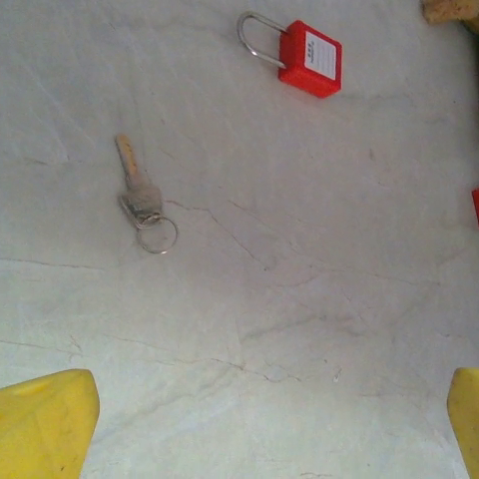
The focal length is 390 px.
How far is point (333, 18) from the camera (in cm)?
32.2
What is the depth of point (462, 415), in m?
0.088
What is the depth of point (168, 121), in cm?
23.1
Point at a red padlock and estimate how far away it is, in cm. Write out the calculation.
Pixel: (308, 64)
Edge pixels: (238, 21), (341, 79)
Size in the image = sqrt((341 - 238)**2 + (79 - 21)**2) = 118 px
Real size ~ 8.4 cm
Depth = focal length * real size / size in the image = 390 * 8.4 / 118 = 27.8 cm
